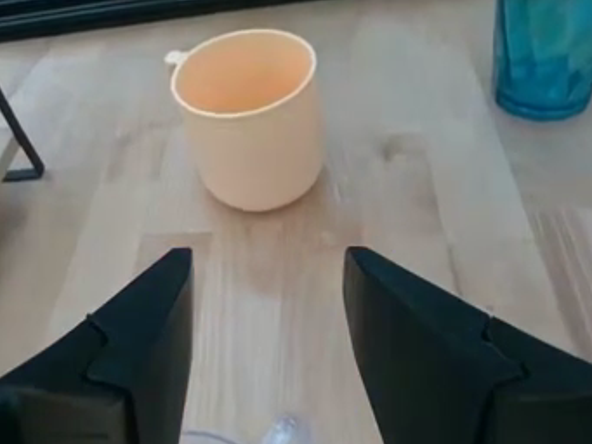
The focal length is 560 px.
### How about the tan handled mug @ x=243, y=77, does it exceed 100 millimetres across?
No

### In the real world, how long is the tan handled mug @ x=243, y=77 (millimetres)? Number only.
112

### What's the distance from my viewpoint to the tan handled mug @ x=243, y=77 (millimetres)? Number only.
361

